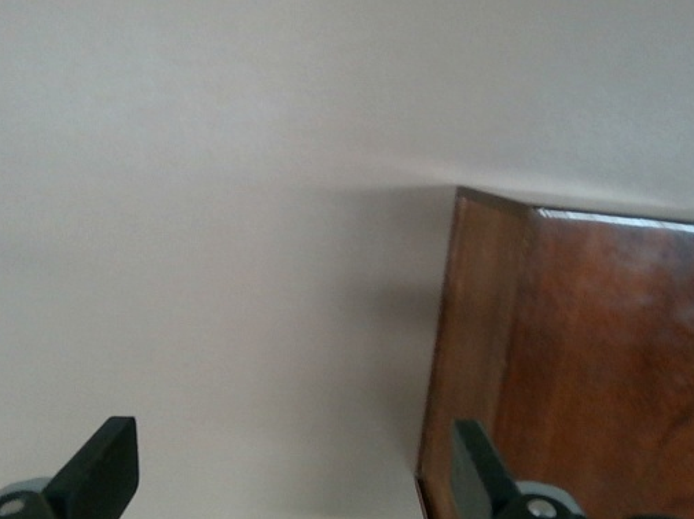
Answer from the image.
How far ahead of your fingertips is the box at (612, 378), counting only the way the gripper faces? About 211 millimetres, forward only.
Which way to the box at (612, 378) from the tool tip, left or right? It's right for the box at (612, 378).
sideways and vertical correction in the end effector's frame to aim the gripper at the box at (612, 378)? Go 214 millimetres right and 51 millimetres down.
